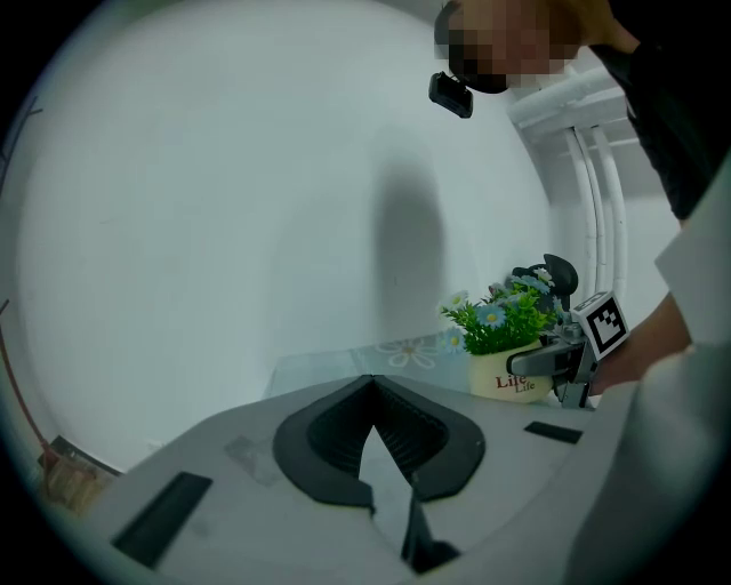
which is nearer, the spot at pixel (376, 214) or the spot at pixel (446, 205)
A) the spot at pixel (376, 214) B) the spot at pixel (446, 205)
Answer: A
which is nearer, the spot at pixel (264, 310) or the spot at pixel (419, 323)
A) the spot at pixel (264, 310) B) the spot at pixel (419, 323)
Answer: A
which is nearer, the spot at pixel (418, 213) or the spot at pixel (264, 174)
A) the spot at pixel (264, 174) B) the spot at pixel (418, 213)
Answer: A
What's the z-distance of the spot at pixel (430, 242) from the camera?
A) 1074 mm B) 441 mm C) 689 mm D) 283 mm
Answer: B
